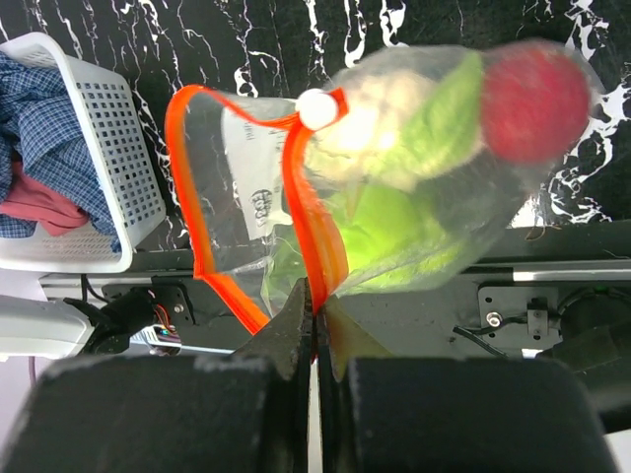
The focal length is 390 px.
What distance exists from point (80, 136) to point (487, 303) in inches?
18.85

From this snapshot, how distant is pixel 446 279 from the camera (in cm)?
39.4

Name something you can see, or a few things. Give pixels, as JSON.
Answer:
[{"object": "zip strip", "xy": [315, 236]}, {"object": "clear bag wall", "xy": [245, 163]}]

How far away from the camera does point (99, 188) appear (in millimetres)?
459

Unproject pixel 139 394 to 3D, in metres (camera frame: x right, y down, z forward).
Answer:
(-0.015, 0.013, 0.031)

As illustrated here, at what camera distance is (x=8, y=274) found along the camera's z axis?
28.32 inches

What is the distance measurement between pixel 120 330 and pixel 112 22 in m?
0.41

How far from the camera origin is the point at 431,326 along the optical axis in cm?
42.1

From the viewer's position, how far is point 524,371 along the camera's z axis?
0.107 feet

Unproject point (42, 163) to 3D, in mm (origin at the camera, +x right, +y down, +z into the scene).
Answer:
(-327, -92, 452)

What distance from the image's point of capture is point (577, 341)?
10.67 inches

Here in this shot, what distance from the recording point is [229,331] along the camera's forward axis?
0.57 meters

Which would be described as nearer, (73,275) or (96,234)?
(96,234)

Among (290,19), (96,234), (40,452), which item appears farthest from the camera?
(96,234)

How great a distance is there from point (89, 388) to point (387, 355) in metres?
0.06

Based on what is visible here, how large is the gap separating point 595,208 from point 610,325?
10.0 cm

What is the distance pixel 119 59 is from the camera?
0.48m

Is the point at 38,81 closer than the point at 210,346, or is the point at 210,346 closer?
the point at 38,81
